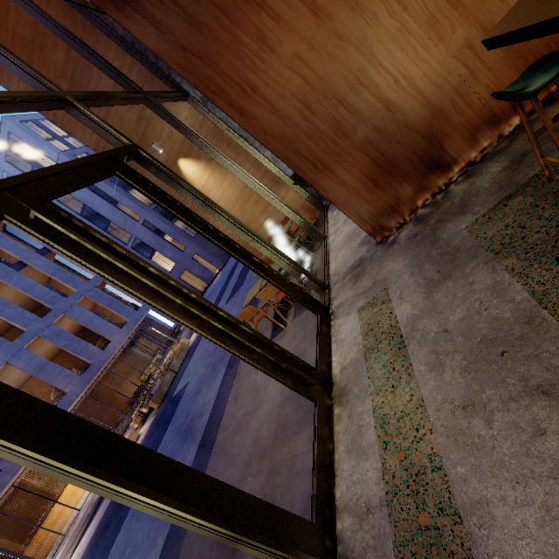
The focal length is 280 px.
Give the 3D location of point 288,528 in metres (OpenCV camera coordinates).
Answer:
(0.06, 1.76, 1.97)

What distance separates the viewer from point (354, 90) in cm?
321

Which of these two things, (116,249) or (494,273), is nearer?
(494,273)

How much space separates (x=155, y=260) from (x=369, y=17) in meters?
38.6

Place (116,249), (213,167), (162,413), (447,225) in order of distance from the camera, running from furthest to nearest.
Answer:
(162,413) > (213,167) > (447,225) > (116,249)

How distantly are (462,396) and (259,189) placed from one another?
5.13m

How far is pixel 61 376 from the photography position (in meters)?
16.0

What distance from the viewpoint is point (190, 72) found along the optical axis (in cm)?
332

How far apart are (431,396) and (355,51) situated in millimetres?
3501

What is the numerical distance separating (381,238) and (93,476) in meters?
4.02

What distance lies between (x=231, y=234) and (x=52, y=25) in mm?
5592

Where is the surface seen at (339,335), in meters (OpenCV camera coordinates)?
(0.79, 0.74, 3.68)

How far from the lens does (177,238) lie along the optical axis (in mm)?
33188

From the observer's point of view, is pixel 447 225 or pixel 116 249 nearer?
pixel 116 249

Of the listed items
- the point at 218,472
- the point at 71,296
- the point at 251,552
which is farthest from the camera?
the point at 71,296

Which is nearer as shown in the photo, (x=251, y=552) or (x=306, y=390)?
(x=251, y=552)

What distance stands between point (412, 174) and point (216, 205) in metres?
2.74

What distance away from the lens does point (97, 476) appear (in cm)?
151

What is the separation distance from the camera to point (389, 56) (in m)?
3.01

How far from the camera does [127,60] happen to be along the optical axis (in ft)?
22.1

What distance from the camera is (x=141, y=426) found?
1529 cm

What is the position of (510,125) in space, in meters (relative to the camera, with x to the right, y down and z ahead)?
(2.65, -1.77, 3.20)

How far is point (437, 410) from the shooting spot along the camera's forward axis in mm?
2045
